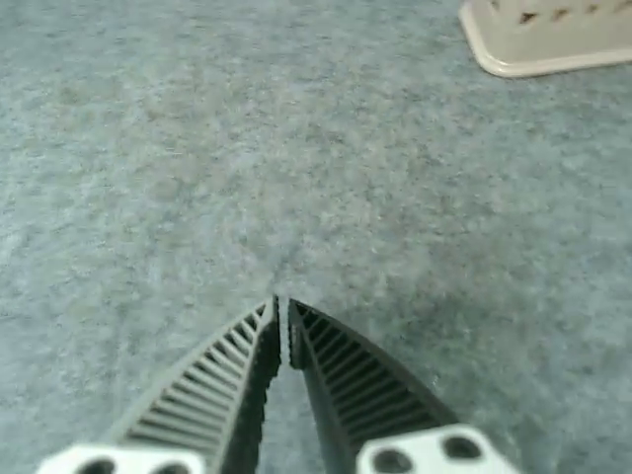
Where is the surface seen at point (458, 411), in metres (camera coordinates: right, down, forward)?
(0.054, 0.064, 0.166)

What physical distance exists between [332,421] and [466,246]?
13.4 centimetres

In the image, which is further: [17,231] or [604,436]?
[17,231]

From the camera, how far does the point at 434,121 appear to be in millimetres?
237

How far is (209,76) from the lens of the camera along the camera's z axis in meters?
0.268

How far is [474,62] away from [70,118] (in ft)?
0.773

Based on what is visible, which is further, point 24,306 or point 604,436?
point 24,306

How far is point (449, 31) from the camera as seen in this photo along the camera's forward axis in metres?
0.272

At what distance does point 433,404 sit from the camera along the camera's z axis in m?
0.088

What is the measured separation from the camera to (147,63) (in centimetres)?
27.9

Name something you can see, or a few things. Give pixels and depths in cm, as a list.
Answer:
- basket (553, 40): 22.0 cm

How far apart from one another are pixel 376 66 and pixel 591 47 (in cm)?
10.9

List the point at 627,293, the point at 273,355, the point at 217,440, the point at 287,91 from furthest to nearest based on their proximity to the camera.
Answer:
the point at 287,91 > the point at 627,293 > the point at 273,355 > the point at 217,440

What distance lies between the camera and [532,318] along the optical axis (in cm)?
18.1

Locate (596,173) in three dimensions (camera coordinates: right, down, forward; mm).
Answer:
(135, -31, 213)

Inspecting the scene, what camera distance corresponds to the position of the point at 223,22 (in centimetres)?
29.4

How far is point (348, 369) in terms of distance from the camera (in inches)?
3.98

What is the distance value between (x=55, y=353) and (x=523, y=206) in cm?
21.6
